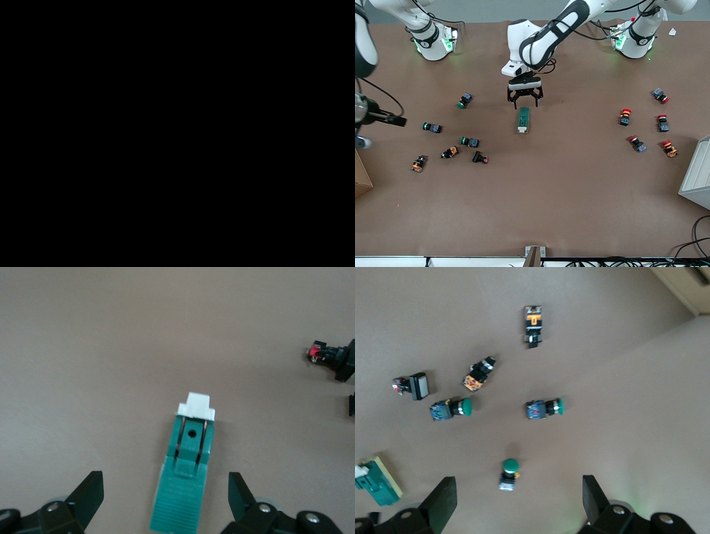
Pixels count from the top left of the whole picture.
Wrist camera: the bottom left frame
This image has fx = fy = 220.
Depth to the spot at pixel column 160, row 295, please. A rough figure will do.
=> about 36 centimeters
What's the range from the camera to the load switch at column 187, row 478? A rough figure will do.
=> about 21 centimeters
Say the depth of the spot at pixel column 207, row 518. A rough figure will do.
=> about 22 centimeters
